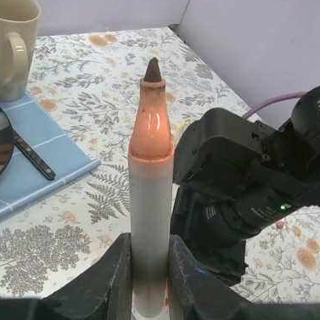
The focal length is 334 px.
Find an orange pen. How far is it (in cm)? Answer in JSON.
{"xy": [150, 187], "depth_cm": 10.3}
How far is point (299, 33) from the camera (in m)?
0.708
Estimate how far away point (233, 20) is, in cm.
80.2
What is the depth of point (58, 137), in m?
0.519
